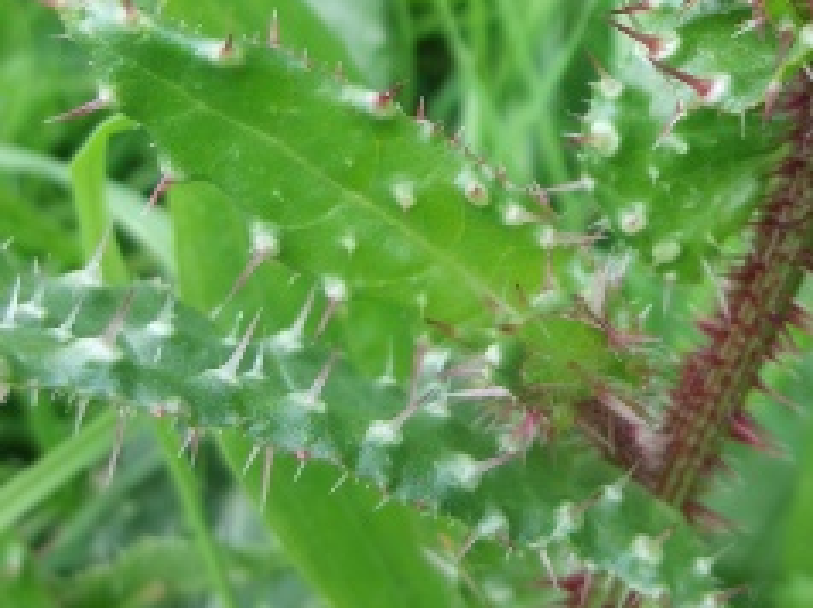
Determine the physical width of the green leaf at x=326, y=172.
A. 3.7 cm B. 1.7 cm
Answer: B
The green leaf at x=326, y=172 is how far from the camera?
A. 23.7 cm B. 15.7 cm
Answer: A
